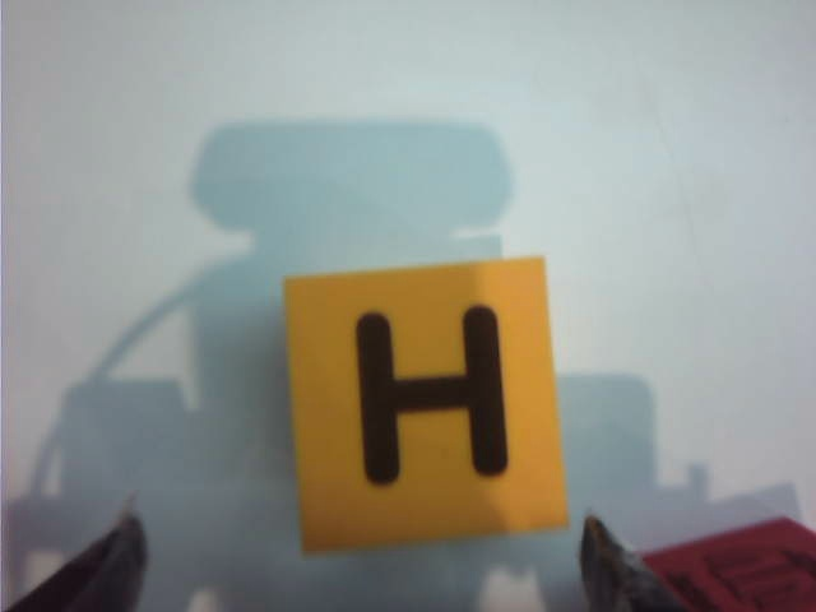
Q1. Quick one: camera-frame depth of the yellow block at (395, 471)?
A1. 106 millimetres

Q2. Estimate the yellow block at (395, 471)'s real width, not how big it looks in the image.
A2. 48 millimetres

